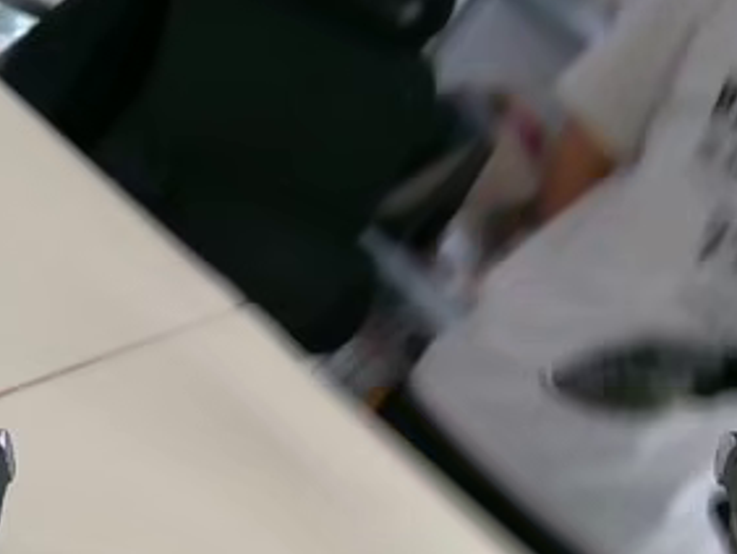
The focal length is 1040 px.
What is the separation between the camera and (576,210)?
105.8cm

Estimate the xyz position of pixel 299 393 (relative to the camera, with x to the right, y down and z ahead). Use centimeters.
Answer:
(-4.9, 8.2, 71.9)

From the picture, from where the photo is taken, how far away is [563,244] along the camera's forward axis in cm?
103.7

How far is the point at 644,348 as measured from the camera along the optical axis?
0.32 metres

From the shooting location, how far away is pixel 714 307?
97.5 cm

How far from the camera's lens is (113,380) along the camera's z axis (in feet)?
1.69

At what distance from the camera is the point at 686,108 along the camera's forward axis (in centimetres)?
101.5

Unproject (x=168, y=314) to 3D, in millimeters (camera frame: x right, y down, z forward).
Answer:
(-127, 24, 652)

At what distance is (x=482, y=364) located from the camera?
1.02m

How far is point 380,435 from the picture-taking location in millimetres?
788

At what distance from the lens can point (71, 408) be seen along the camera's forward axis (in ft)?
1.52
